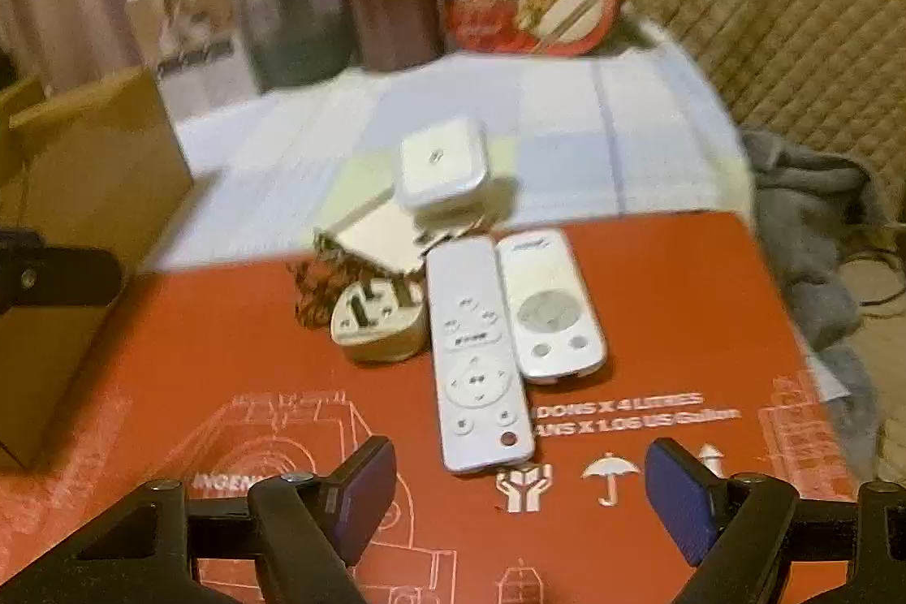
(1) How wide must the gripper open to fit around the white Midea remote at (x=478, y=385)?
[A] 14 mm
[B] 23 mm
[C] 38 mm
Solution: C
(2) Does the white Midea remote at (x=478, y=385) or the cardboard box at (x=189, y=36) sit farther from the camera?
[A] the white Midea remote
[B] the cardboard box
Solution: B
